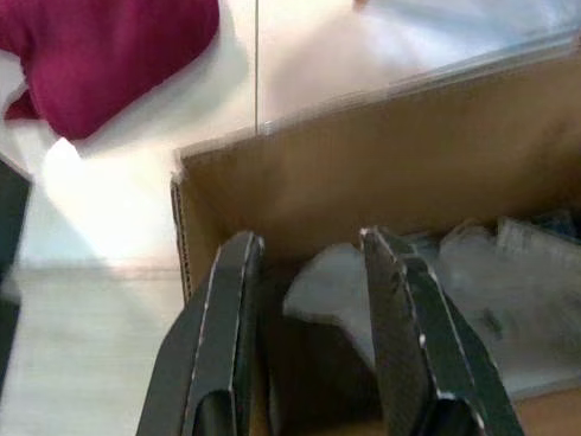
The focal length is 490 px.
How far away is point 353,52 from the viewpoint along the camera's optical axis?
0.80m

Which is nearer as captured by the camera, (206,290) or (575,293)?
(206,290)

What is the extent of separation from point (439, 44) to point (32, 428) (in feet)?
2.71

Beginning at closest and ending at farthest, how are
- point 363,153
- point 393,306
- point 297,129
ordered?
1. point 393,306
2. point 297,129
3. point 363,153

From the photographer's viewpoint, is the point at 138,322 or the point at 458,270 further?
the point at 138,322

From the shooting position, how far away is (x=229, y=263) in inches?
3.48

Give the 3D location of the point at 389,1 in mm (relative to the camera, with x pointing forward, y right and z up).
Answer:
(827, 174, 380)

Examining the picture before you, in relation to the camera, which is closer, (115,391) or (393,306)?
(393,306)

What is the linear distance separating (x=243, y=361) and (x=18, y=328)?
0.71 m

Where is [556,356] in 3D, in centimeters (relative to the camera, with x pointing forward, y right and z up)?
(46.7, 25.3, -13.1)

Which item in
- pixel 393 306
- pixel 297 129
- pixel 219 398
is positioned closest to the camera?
pixel 219 398

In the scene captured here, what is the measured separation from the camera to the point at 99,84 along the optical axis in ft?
2.28

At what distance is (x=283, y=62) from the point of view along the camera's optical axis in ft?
2.63

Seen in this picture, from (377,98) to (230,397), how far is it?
0.22m

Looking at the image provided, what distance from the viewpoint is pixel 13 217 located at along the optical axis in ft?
2.23

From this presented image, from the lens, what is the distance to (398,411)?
81 millimetres

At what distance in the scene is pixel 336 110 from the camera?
25.7 cm

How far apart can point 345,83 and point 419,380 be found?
0.76 meters

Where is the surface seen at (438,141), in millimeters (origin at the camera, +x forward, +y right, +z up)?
(311, 96, 50)

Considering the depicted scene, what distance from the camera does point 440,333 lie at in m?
0.08

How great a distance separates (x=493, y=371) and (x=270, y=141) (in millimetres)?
207

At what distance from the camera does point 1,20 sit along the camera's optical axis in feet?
2.13

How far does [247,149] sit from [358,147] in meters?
0.07
